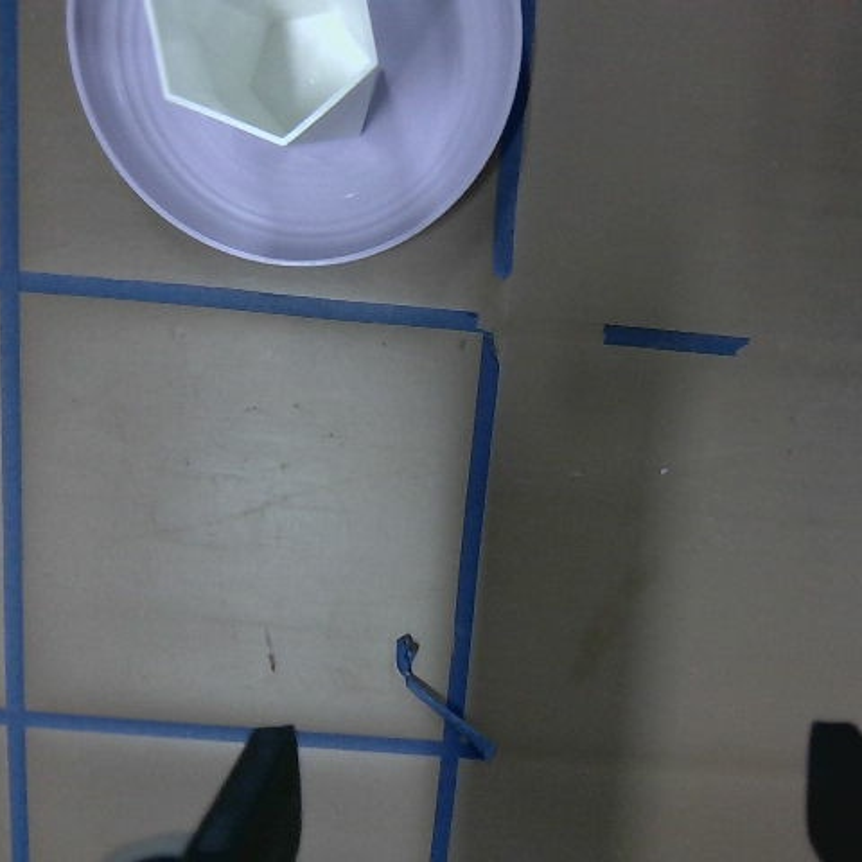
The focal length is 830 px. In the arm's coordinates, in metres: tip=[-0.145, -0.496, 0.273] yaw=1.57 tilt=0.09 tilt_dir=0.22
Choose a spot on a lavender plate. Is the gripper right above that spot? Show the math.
Lavender plate: at (327, 202)
Going straight down, the gripper lands at: (505, 440)
Error right in the image ≈ -0.084 m
Error up in the image ≈ 0.120 m
Image right, in the arm's axes = (cos(yaw), sin(yaw)) = (cos(1.57), sin(1.57)) = (0.001, 1.000)
Image up, in the arm's axes = (-sin(yaw), cos(yaw)) = (-1.000, 0.001)
Move = error right × image right + error up × image up = -0.084 × (0.001, 1.000) + 0.120 × (-1.000, 0.001) = (-0.120, -0.084) m
New position = tip + move = (-0.145, -0.496) + (-0.120, -0.084) = (-0.265, -0.580) m
Length of the move = √((-0.120)² + (-0.084)²) = 0.146 m
Lined up (within 0.02 m)? 0.146 ≥ 0.02, so no
